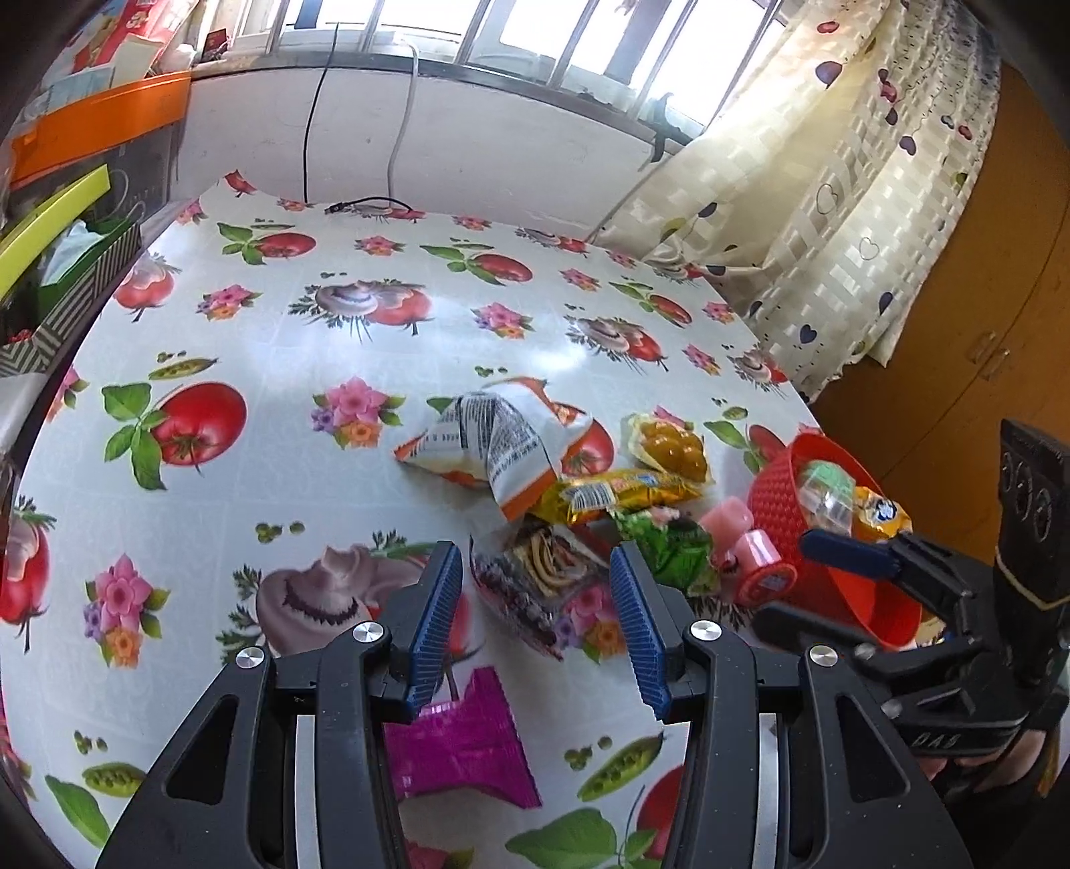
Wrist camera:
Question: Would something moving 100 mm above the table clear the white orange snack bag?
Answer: yep

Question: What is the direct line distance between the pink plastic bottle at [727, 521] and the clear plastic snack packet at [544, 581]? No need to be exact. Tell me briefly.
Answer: roughly 123 mm

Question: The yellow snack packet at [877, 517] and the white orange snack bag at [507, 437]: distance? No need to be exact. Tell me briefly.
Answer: About 333 mm apart.

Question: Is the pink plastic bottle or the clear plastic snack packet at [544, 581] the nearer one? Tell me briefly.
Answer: Looks like the clear plastic snack packet.

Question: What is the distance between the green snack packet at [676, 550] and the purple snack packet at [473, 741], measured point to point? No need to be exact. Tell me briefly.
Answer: Somewhere around 138 mm.

